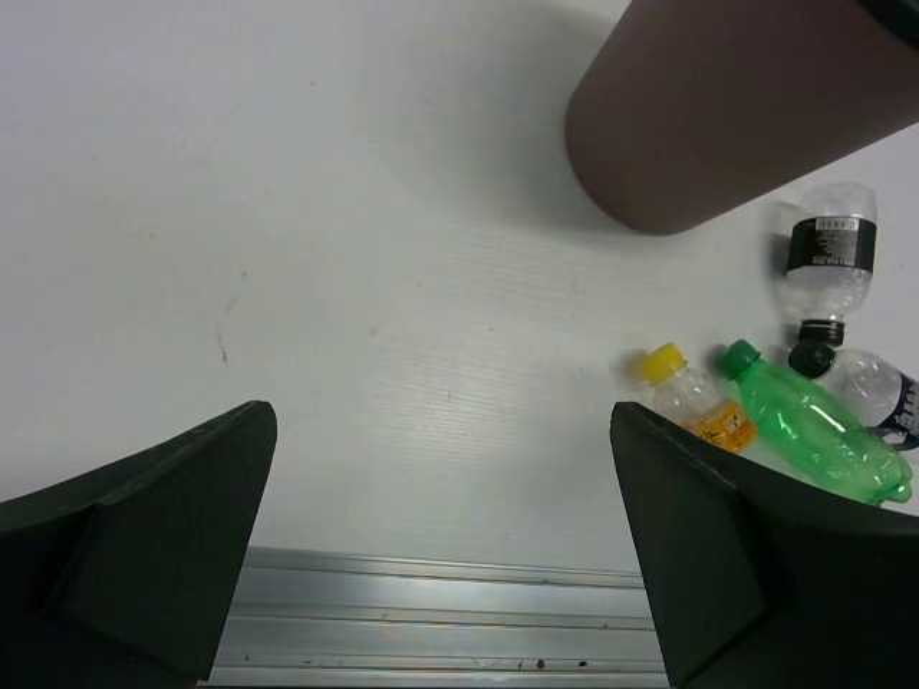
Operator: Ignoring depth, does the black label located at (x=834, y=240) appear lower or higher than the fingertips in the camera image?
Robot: higher
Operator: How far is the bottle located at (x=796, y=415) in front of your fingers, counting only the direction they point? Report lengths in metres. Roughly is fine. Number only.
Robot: 0.15
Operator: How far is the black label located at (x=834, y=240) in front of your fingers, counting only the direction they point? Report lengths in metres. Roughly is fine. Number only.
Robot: 0.27
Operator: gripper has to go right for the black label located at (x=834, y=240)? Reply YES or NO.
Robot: YES
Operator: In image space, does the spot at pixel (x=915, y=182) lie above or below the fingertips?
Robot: above
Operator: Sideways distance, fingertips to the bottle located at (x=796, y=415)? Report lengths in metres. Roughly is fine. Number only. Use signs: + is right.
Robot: 0.26
